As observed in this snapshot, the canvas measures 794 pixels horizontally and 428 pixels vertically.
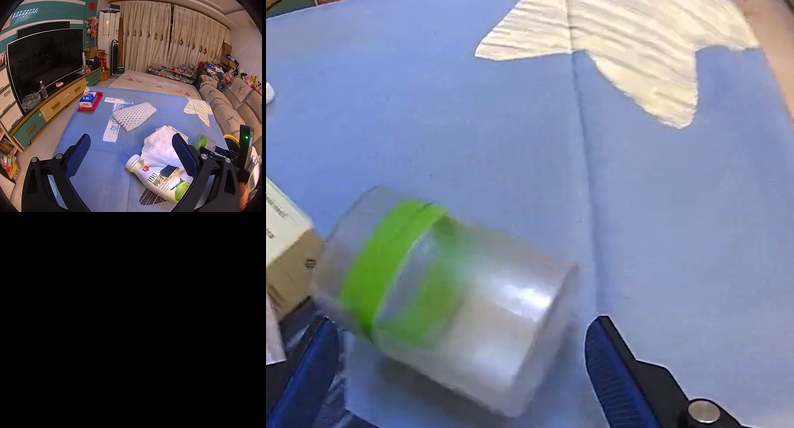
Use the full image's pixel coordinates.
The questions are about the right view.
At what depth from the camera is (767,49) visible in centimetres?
126.2

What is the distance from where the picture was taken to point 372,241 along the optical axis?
114mm

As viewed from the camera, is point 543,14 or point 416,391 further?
point 543,14

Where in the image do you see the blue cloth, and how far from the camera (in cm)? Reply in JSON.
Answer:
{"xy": [642, 205], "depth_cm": 18.7}

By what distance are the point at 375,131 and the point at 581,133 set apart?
11.1 centimetres

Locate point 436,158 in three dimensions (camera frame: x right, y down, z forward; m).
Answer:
(-0.046, -0.028, 0.211)

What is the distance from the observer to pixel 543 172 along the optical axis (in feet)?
0.658

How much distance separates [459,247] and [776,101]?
0.217 m

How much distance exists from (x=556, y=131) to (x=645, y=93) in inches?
2.40

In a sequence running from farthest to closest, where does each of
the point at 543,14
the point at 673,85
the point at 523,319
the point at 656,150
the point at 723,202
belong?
the point at 543,14 > the point at 673,85 > the point at 656,150 > the point at 723,202 > the point at 523,319

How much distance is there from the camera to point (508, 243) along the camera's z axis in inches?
4.80

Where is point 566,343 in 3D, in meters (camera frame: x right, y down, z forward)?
(0.014, 0.045, 0.149)

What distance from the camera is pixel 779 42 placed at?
1290mm

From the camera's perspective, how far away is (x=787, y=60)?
47.98 inches

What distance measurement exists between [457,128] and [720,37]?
19.2 centimetres

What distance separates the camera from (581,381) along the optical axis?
14.0cm

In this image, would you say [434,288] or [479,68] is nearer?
[434,288]

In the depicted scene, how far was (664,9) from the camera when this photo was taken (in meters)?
0.276
